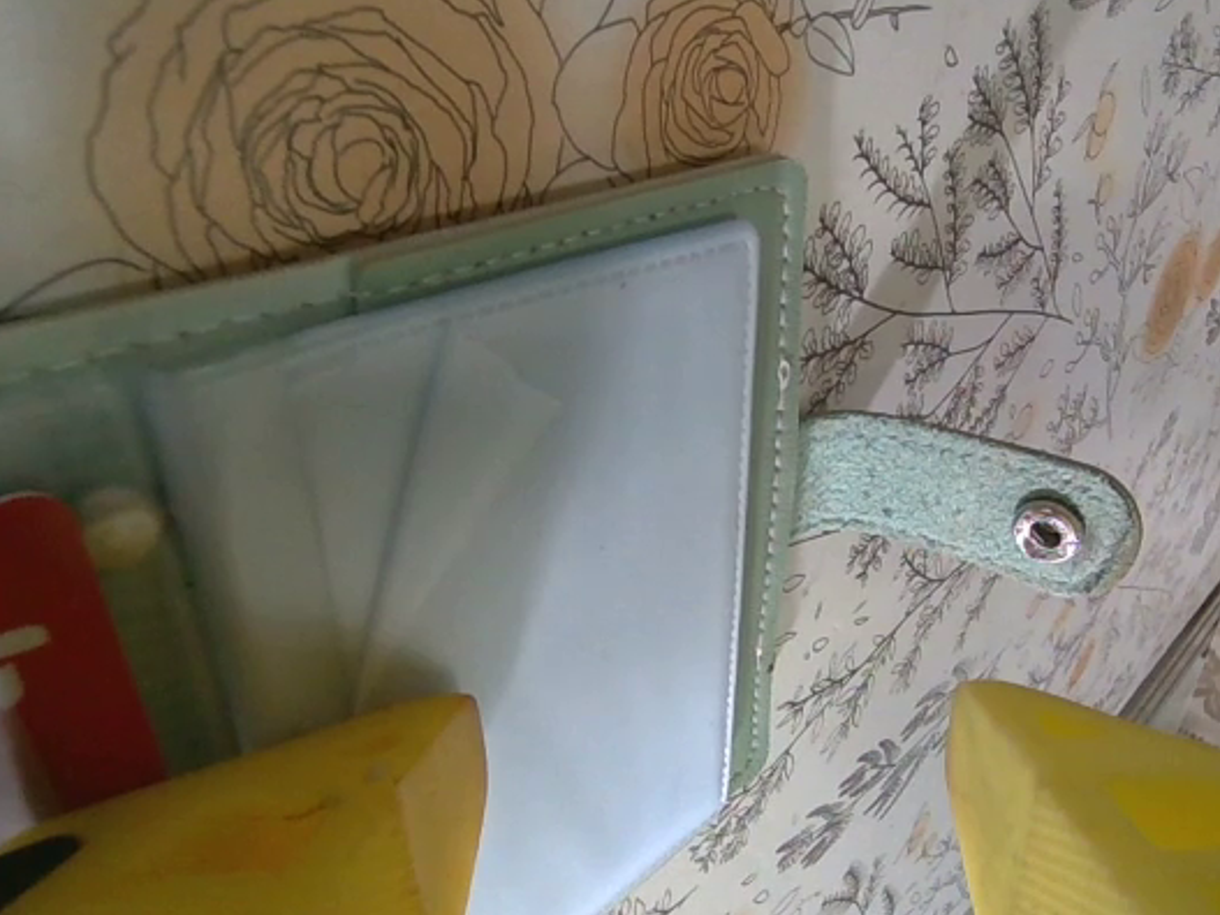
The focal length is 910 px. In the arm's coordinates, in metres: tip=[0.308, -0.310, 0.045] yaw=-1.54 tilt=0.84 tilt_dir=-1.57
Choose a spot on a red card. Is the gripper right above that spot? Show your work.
Red card: pixel (45, 633)
Where the gripper would land: (590, 646)
Offset right in the image: about -0.046 m
Offset up in the image: about 0.033 m
Image right, in the arm's axes = (cos(yaw), sin(yaw)) = (cos(-1.54), sin(-1.54)) = (0.031, -1.000)
Image up, in the arm's axes = (-sin(yaw), cos(yaw)) = (1.000, 0.031)
Move = offset right * image right + offset up * image up = -0.046 * (0.031, -1.000) + 0.033 * (1.000, 0.031) = (0.032, 0.047) m
Goal = tip + move = (0.308, -0.310) + (0.032, 0.047) = (0.340, -0.263) m
Length of the move = sqrt(0.032^2 + 0.047^2) = 0.057 m
Lined up (within 0.02 m)? 0.057 >= 0.02, so no
